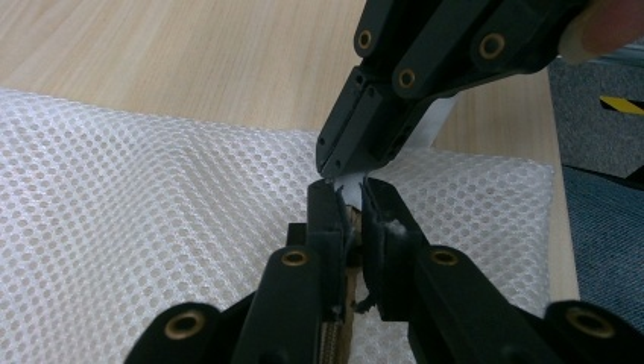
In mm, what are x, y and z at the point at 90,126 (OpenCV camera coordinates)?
(-93, -22, 132)

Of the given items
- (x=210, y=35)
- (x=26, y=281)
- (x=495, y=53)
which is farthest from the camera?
(x=210, y=35)

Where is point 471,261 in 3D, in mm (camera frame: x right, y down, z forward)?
(30, 16, 66)

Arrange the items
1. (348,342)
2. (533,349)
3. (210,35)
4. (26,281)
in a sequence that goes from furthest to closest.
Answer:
(210,35) → (26,281) → (348,342) → (533,349)

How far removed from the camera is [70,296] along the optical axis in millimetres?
108

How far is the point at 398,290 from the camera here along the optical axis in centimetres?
7.4

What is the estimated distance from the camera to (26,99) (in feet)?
0.441

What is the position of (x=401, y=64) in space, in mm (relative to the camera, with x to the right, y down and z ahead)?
(21, -30, 85)

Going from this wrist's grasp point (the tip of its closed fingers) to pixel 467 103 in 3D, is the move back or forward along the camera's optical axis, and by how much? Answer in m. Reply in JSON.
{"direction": "forward", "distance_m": 0.036}

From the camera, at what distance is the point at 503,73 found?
0.074 m

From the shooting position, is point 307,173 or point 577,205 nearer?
point 307,173

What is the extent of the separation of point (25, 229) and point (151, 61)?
0.089 m

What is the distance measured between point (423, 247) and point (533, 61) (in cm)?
4.6

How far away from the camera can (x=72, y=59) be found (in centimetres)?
15.6

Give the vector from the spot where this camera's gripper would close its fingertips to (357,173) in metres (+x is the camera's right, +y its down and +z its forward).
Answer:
(0.002, -0.010, -0.010)

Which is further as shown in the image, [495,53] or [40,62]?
[40,62]

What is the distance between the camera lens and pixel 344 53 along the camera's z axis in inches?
6.42

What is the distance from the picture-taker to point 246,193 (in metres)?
0.121

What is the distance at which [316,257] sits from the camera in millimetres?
69

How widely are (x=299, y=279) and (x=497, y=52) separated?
6.0 centimetres

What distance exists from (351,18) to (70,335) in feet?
0.588

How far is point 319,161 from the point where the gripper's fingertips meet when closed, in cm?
1.9

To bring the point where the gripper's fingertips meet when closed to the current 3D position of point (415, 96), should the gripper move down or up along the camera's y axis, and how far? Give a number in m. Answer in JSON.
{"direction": "up", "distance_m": 0.030}

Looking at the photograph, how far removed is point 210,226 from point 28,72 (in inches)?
4.88

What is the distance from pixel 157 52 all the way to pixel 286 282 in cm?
14.7

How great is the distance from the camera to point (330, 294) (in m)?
0.074
